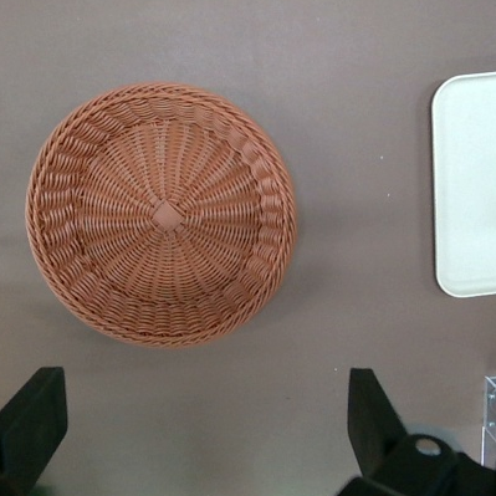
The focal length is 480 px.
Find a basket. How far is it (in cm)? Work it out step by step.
Pixel: (162, 208)
Edge pixels: (26, 215), (295, 215)
Size in pixels = 295 − 26 = 269 px
Physical size ≈ 29.2 cm
Distance from the camera = focal length × physical size / size in pixels = 480 × 29.2 / 269 = 52.1 cm
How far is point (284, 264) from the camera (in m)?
0.54
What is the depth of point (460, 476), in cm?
9.9
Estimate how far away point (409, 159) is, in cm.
57.0
